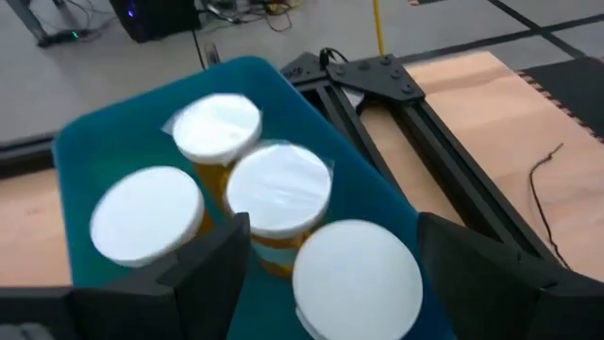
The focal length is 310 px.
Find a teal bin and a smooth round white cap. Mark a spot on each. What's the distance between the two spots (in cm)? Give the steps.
Teal bin: at (114, 142), depth ≈ 19.1 cm
Smooth round white cap: at (357, 275), depth ≈ 10.3 cm
Gap across the image ≈ 14.7 cm
Depth gap = 19.1 - 10.3 = 8.8 cm
Straight-line distance = √(gap across the image² + depth gap²) = √(14.7² + 8.8²) = 17.1 cm
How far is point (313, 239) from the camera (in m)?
0.112
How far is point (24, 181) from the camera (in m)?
0.221
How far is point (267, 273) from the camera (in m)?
0.168
